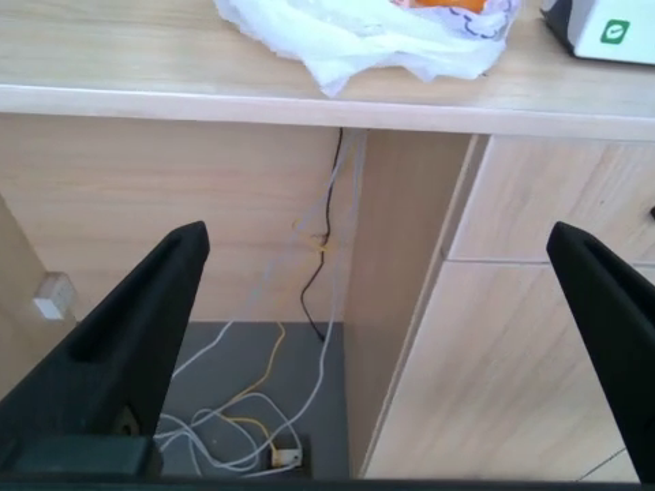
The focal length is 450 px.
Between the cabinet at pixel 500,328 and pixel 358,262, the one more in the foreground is the cabinet at pixel 500,328.
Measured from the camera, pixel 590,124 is 12 inches away.
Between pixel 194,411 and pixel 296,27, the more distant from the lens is pixel 194,411.
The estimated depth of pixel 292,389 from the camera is 45 inches.
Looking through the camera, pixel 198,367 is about 46 inches away.
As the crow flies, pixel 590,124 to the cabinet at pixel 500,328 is 11 inches.
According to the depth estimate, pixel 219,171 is 36 inches from the camera.
